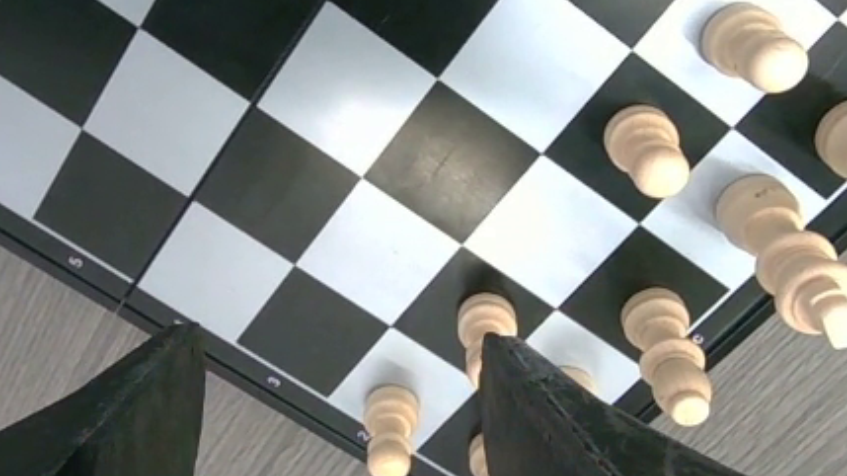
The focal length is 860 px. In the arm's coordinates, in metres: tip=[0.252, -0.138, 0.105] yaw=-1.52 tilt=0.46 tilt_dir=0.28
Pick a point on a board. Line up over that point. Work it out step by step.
Board: pixel (307, 119)
Spot straight below the gripper: (372, 189)
Offset right in the image ≈ -0.016 m
Offset up in the image ≈ 0.018 m
Image right, in the arm's axes = (cos(yaw), sin(yaw)) = (cos(-1.52), sin(-1.52)) = (0.051, -0.999)
Image up, in the arm's axes = (-sin(yaw), cos(yaw)) = (0.999, 0.051)
Move = offset right * image right + offset up * image up = -0.016 * (0.051, -0.999) + 0.018 * (0.999, 0.051) = (0.017, 0.017) m
Target = tip + move = (0.252, -0.138) + (0.017, 0.017) = (0.269, -0.121) m
Length of the move = sqrt(0.017^2 + 0.017^2) = 0.024 m
Lined up already (within 0.02 m)? 0.024 >= 0.02, so no
